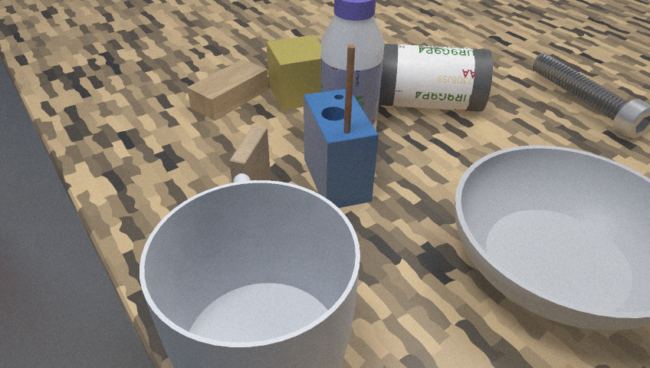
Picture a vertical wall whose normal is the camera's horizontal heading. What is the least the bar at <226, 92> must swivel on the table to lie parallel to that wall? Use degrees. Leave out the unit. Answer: 52
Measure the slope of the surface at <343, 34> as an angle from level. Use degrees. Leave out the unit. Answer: 64
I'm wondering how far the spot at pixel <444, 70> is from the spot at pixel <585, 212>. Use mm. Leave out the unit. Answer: 160
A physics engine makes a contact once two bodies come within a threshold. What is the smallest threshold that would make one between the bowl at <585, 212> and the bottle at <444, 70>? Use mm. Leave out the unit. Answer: 91
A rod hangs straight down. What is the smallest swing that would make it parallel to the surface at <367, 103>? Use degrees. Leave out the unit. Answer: 0
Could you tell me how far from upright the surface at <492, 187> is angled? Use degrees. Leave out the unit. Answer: 36
